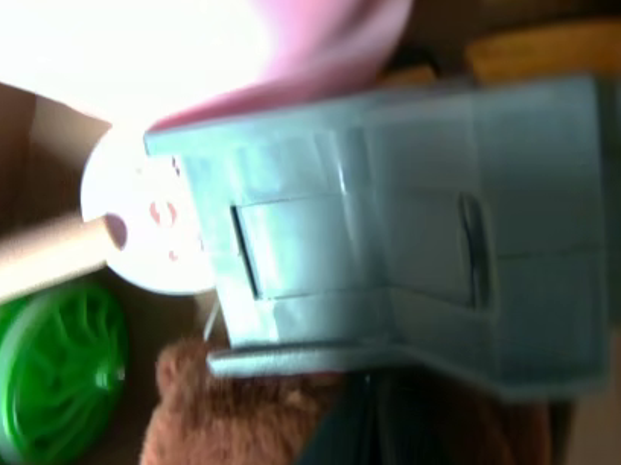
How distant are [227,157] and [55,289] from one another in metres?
0.091

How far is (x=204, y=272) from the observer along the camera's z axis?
133mm

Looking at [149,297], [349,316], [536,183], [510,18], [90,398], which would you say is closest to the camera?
[536,183]

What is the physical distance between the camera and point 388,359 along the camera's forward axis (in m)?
0.085

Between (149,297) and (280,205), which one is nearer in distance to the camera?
(280,205)

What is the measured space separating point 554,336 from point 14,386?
0.126 meters

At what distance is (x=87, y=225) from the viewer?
0.430 ft

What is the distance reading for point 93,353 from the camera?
0.149m

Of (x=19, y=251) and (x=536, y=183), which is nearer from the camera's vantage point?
(x=536, y=183)

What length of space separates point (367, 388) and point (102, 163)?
0.088 m

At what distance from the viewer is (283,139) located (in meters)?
0.077

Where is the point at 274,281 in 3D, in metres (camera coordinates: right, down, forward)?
(-0.006, 0.008, 0.086)

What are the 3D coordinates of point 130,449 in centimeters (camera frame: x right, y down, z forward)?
(-5.7, 7.0, 16.8)

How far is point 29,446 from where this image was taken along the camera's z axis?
0.442 feet

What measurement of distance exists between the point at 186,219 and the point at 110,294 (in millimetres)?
56

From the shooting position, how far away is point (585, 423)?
151 millimetres

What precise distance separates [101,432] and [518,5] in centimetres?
17.1

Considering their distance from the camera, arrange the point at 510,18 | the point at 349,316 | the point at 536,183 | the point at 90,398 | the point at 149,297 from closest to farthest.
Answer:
1. the point at 536,183
2. the point at 349,316
3. the point at 510,18
4. the point at 90,398
5. the point at 149,297

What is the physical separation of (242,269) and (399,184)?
0.103 ft

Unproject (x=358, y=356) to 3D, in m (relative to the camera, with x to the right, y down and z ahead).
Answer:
(0.009, 0.021, 0.086)

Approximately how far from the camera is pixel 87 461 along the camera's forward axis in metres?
0.158

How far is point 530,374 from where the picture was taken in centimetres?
7.0
